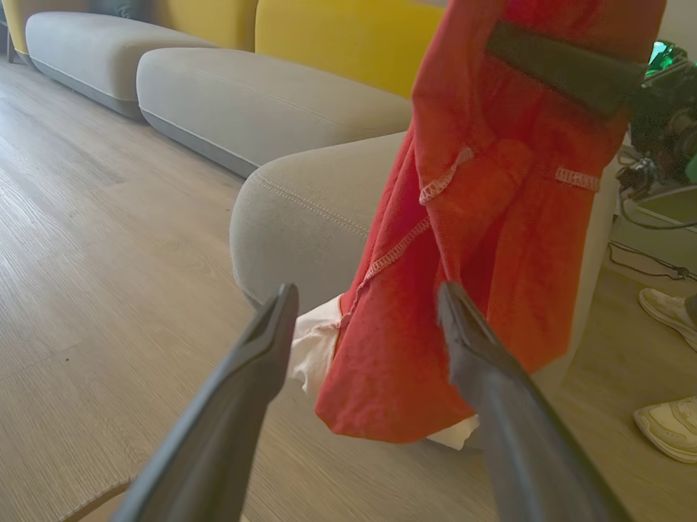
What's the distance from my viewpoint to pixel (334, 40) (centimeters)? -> 147cm, roughly.
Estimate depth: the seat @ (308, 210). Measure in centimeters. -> Depth: 53cm.
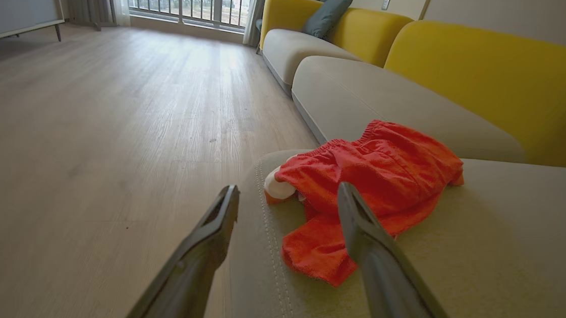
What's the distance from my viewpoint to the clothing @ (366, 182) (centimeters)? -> 26cm, roughly.
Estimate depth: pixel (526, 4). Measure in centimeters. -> Depth: 116cm.
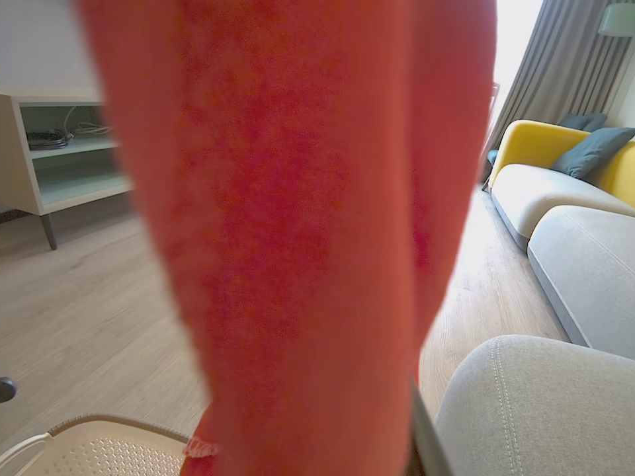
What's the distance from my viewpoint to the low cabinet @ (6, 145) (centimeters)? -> 106cm, roughly.
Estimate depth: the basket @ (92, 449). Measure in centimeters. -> Depth: 50cm.
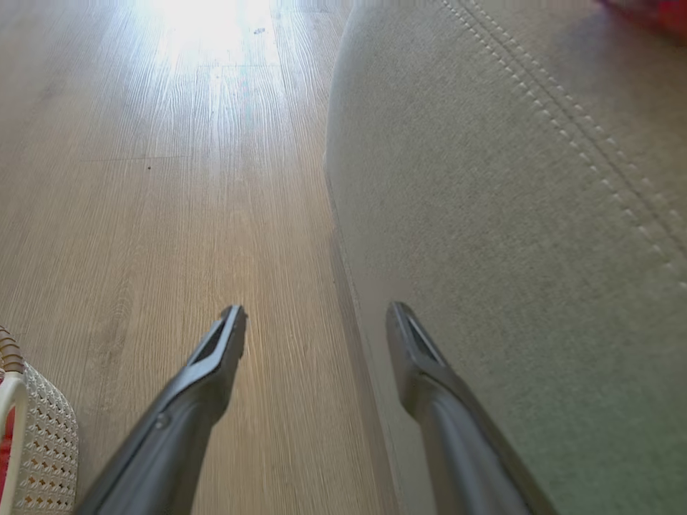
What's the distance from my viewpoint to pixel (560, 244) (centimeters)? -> 12cm, roughly.
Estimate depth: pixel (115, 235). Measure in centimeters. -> Depth: 47cm.
